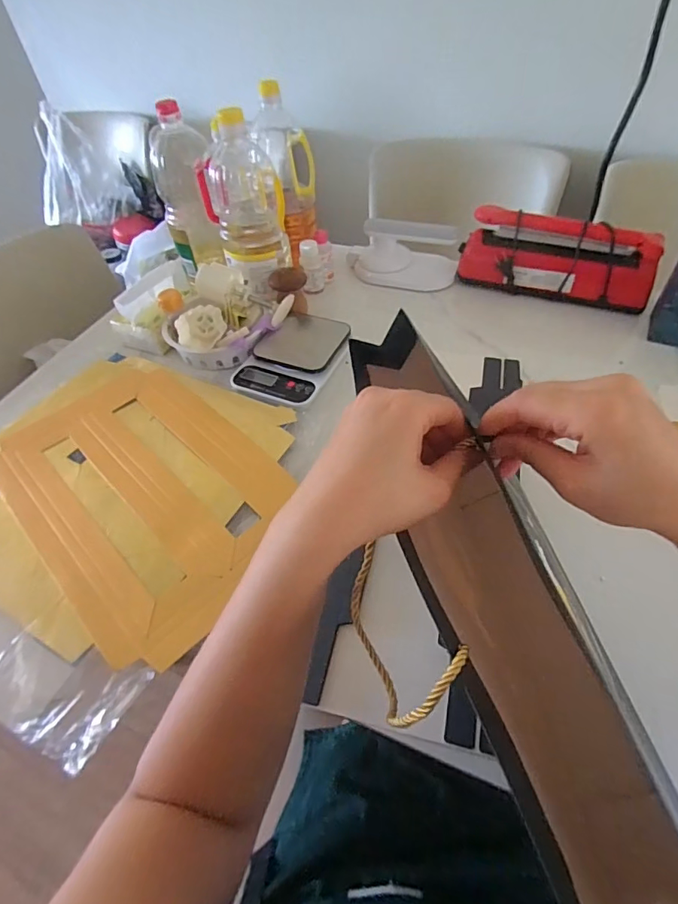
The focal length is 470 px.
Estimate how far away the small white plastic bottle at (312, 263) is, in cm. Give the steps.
Endpoints: (307, 239), (317, 293)
Physical span ≈ 9.8 cm
Span in the image = √((317 - 307)² + (293 - 239)²) = 55 px
Distance = focal length · physical span / span in the image = 470 · 9.8 / 55 = 83.7 cm
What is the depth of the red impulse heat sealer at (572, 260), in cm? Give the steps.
Endpoints: (464, 242), (656, 276)
Physical span ≈ 32.2 cm
Span in the image = √((656 - 464)² + (276 - 242)²) = 195 px
Distance = focal length · physical span / span in the image = 470 · 32.2 / 195 = 77.6 cm
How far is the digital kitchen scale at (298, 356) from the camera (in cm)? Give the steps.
Endpoints: (325, 318), (265, 401)
Physical span ≈ 15.9 cm
Span in the image = √((325 - 265)² + (401 - 318)²) = 102 px
Distance = focal length · physical span / span in the image = 470 · 15.9 / 102 = 73.3 cm
